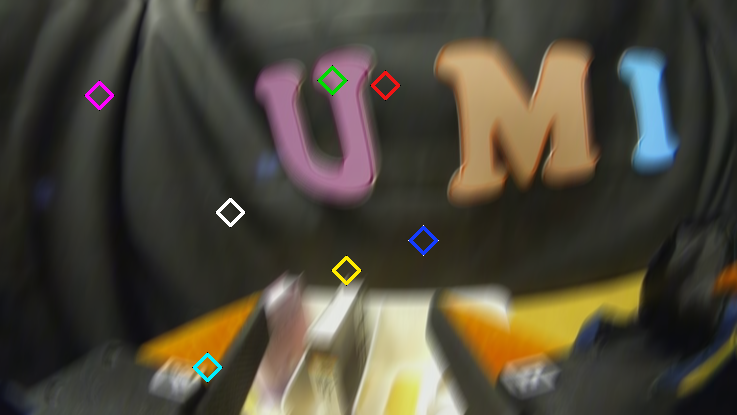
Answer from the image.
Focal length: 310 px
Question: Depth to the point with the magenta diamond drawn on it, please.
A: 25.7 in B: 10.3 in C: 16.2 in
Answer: C

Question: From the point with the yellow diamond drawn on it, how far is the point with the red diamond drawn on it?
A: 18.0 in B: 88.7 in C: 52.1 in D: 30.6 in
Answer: A

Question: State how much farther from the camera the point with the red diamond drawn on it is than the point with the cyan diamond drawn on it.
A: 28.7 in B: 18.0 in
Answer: B

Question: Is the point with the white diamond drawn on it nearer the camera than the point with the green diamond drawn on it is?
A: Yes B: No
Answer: B

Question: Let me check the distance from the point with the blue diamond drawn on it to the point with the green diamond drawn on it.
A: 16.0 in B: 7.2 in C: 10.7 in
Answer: A

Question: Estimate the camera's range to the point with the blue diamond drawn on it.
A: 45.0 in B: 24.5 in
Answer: B

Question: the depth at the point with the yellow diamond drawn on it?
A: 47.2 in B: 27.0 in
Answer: B

